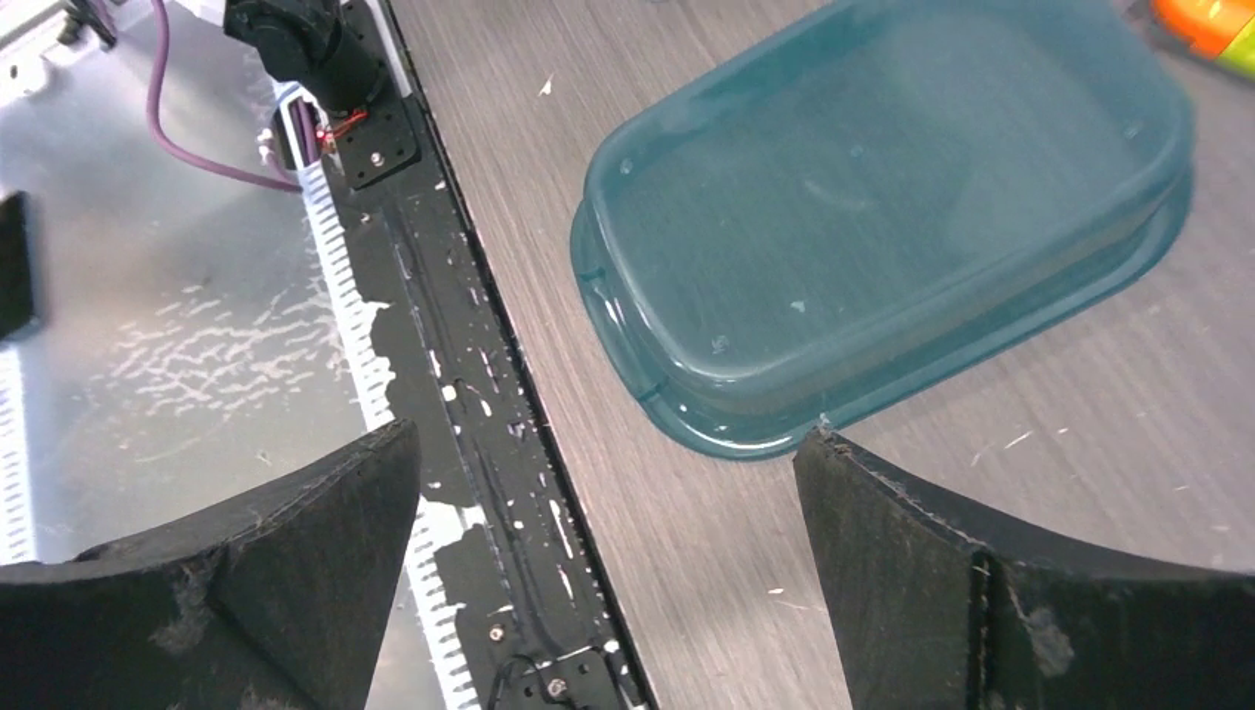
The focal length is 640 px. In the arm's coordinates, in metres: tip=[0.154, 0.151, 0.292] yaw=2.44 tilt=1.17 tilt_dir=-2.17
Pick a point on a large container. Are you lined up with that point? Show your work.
Large container: pixel (903, 185)
Spot straight below the gripper: (714, 508)
Gap right in the picture: about 0.122 m
Gap up in the picture: about 0.174 m
Picture right, in the arm's axes = (cos(yaw), sin(yaw)) = (cos(2.44), sin(2.44)) = (-0.764, 0.645)
Picture up, in the arm's axes = (-sin(yaw), cos(yaw)) = (-0.645, -0.764)
Move = gap right * picture right + gap up * picture up = 0.122 * (-0.764, 0.645) + 0.174 * (-0.645, -0.764) = (-0.205, -0.054) m
Goal = tip + move = (0.154, 0.151) + (-0.205, -0.054) = (-0.051, 0.097) m
Distance to move = sqrt((-0.205)^2 + (-0.054)^2) = 0.212 m
Lined up (within 0.02 m)? 0.212 >= 0.02, so no
